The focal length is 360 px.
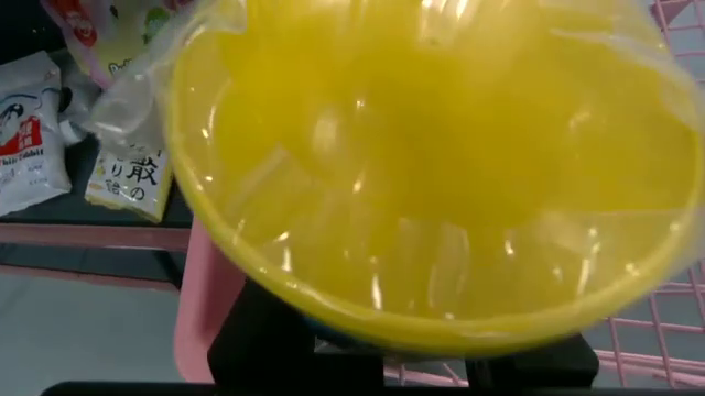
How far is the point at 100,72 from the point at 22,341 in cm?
118.6

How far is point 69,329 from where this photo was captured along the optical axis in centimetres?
104.1

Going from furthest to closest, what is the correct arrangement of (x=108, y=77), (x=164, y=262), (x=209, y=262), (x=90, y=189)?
(x=164, y=262) → (x=90, y=189) → (x=108, y=77) → (x=209, y=262)

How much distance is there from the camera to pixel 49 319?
1.071 m

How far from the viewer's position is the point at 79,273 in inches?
39.52

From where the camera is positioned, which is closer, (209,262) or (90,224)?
(209,262)

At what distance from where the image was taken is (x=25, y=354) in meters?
1.061

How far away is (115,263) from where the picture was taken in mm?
976

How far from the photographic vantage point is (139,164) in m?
0.453

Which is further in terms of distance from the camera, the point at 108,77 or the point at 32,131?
the point at 32,131

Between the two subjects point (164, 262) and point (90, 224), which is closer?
point (90, 224)

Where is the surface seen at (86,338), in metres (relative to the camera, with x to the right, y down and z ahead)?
(-0.744, 0.394, 1.018)

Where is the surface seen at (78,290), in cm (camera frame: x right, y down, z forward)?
(-80.0, 27.2, 106.3)

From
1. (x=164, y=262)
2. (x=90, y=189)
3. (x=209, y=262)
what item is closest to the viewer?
(x=209, y=262)

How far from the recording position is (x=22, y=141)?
0.510 m

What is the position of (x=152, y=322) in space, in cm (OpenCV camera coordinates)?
(-53.0, 33.3, 96.5)

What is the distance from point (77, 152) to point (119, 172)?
0.439 feet

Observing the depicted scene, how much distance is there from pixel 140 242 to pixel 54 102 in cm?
24.2

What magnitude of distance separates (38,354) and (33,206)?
32.28 inches

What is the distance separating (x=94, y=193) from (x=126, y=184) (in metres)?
0.054

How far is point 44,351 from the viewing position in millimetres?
1046

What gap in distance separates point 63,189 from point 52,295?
0.826 metres

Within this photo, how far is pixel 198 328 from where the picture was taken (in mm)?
144
